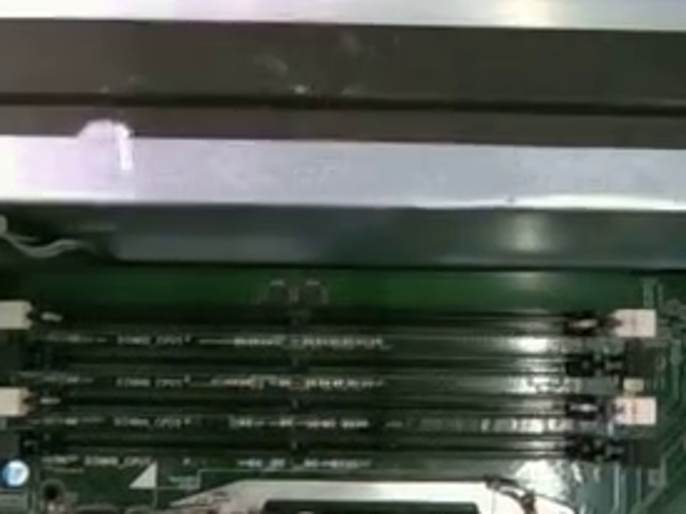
Depth-wise, of the surface at [303, 51] and the surface at [465, 303], the nearer is the surface at [303, 51].
As for the surface at [537, 118] and the surface at [609, 445], the farther away is the surface at [609, 445].
In the comparison between the surface at [253, 190] and the surface at [125, 445], the closer to the camera is the surface at [253, 190].
The camera is separated from the surface at [180, 405] by 24.1 cm.
From the surface at [609, 445] to the surface at [180, 405] it is 10.3 cm.
